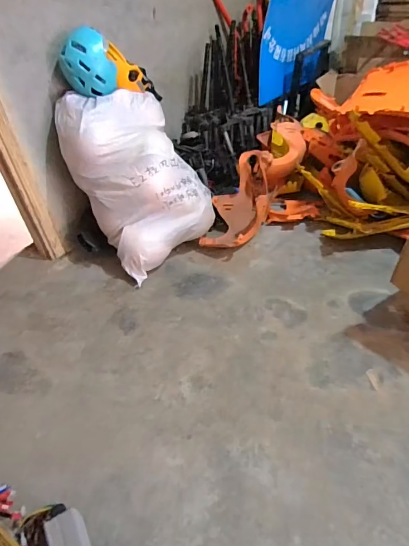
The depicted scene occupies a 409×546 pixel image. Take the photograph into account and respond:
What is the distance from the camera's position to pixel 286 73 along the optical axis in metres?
2.018

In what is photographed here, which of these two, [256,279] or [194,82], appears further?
[194,82]

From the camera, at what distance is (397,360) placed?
1239mm

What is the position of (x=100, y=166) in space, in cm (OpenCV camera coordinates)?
(-37.6, -38.6, 137.6)

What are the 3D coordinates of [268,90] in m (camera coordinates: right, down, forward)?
(0.329, -0.938, 1.963)

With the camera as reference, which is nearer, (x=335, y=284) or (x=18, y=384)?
(x=18, y=384)

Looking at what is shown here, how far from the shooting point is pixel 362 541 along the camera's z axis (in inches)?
33.52

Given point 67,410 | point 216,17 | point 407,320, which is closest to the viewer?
point 67,410

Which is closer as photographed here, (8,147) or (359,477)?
(359,477)

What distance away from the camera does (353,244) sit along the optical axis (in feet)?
5.737

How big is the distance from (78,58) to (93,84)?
0.090 metres

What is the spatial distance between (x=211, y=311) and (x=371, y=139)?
952 millimetres

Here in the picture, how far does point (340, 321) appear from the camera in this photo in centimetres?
136.2

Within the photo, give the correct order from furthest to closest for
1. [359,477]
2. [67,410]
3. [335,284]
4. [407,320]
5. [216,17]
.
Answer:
[216,17], [335,284], [407,320], [67,410], [359,477]

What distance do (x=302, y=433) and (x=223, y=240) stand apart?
3.040 ft

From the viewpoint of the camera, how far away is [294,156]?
178.1 cm

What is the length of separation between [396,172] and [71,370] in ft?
4.778

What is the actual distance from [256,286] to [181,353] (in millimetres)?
423

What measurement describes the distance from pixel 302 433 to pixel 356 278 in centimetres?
69.8

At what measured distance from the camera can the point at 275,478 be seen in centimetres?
96.9

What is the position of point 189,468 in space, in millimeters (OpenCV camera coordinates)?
(-41, 525, 1024)

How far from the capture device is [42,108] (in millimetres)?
1426

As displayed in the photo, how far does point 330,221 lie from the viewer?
5.759 feet
